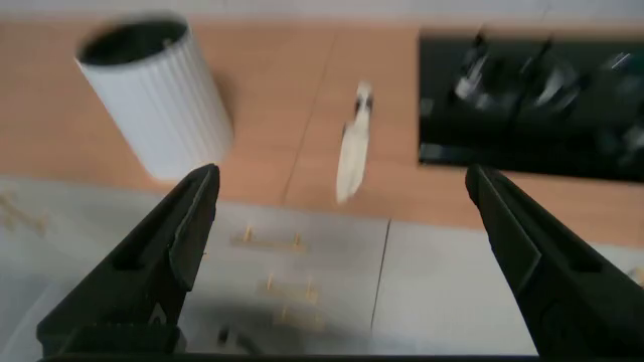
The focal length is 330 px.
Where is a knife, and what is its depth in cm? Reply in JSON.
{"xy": [354, 146], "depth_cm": 50.2}
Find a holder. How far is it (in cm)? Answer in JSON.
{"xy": [156, 96], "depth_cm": 39.8}
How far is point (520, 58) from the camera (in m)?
0.61
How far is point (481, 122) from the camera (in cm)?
52.5
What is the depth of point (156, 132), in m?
0.43
